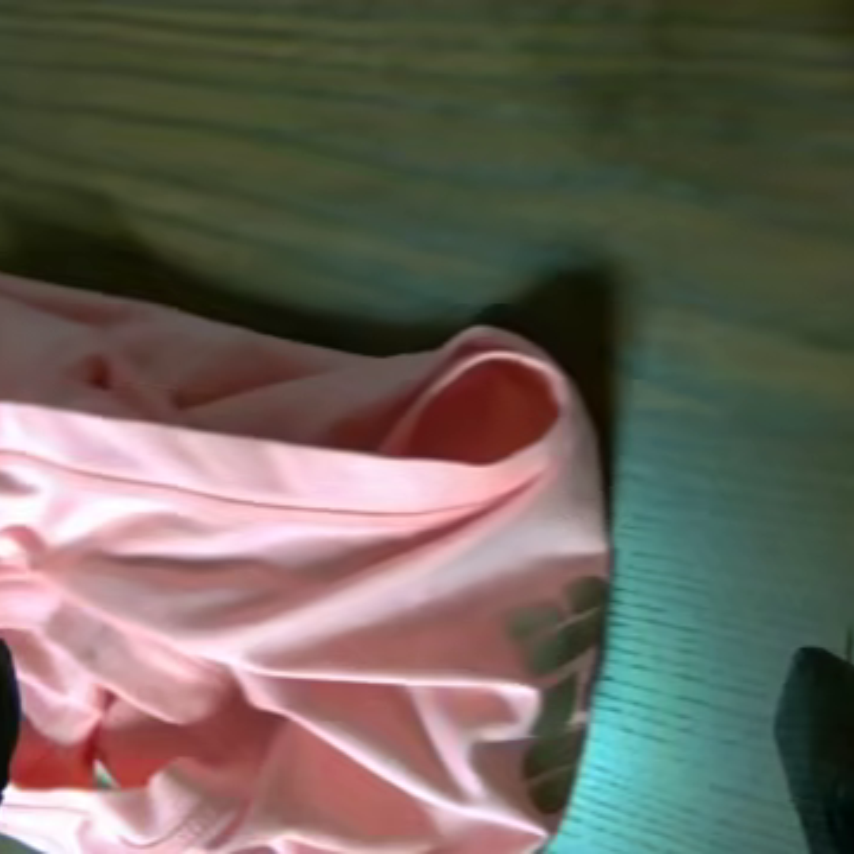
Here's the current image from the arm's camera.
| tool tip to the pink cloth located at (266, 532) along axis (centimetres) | 9.0 |
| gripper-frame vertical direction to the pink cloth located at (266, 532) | down |
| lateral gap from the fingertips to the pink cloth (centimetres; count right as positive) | -3.3 |
